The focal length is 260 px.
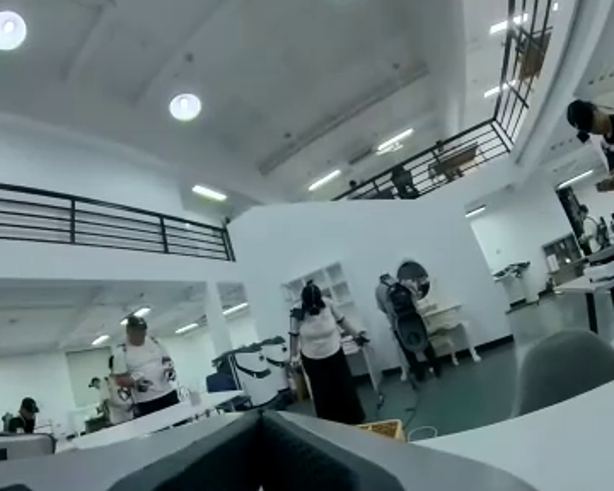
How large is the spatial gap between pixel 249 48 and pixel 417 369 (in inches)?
233.07

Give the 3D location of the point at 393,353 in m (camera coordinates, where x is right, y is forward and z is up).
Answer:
(1.273, 3.450, -1.510)

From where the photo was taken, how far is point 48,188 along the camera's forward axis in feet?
8.43

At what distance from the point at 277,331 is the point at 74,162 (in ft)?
14.69

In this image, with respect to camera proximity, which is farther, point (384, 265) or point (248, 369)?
point (384, 265)

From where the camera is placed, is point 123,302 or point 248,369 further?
point 123,302

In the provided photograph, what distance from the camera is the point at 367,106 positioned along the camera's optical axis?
651.7 cm

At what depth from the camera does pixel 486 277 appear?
322.4 centimetres

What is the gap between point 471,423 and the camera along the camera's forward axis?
1550mm

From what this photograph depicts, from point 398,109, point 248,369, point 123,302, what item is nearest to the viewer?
point 248,369

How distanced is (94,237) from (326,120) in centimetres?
614.6

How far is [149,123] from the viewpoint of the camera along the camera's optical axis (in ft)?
14.97

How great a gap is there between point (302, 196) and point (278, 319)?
5.79 m

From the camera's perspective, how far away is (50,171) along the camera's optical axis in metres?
2.69

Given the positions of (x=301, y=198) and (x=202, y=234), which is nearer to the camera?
(x=202, y=234)

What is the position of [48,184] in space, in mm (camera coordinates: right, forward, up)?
(-3581, 2587, 1031)

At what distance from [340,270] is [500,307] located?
2.33 metres

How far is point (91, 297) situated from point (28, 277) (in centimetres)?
148.1

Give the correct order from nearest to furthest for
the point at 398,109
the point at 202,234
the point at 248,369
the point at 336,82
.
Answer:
the point at 248,369
the point at 202,234
the point at 336,82
the point at 398,109

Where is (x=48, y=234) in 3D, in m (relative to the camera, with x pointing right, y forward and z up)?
(-3.302, 2.376, 0.281)

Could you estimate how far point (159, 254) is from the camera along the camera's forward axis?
11.747 ft

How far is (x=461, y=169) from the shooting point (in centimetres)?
523.3

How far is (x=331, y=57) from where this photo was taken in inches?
199.67
